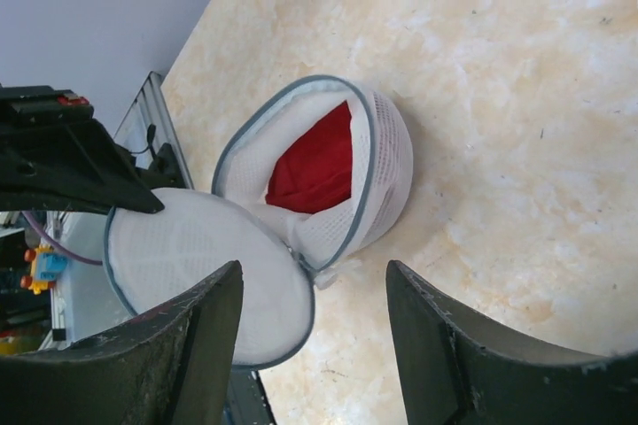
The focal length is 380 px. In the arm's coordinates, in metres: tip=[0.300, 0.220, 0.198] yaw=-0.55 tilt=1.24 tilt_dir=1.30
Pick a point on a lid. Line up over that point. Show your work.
Lid: at (171, 245)
Spot straight below the gripper: (473, 293)
Error right in the picture ≈ -0.140 m
Error up in the picture ≈ 0.028 m
Picture right, in the arm's axes = (cos(yaw), sin(yaw)) = (cos(-0.55), sin(-0.55)) = (0.853, -0.523)
Picture up, in the arm's axes = (-sin(yaw), cos(yaw)) = (0.523, 0.853)
Move = error right × picture right + error up × picture up = -0.140 × (0.853, -0.523) + 0.028 × (0.523, 0.853) = (-0.105, 0.097) m
New position = tip + move = (0.300, 0.220) + (-0.105, 0.097) = (0.195, 0.317) m
Distance to move = √((-0.105)² + 0.097²) = 0.143 m
Lined up before the move (within 0.02 m)? 0.143 ≥ 0.02, so no
